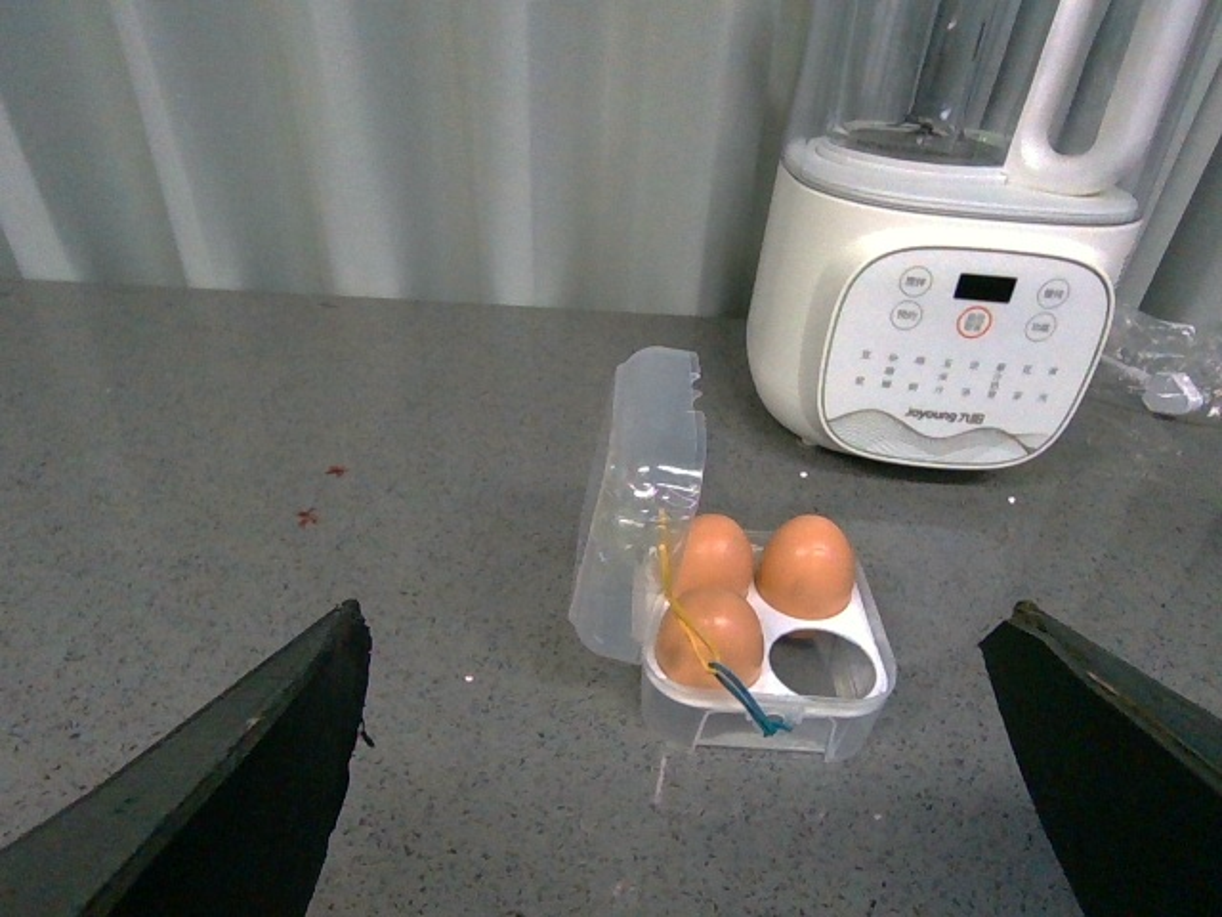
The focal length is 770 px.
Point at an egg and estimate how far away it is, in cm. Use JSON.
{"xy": [808, 564], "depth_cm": 31.6}
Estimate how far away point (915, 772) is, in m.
0.302
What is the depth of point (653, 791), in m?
0.287
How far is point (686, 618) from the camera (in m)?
0.271
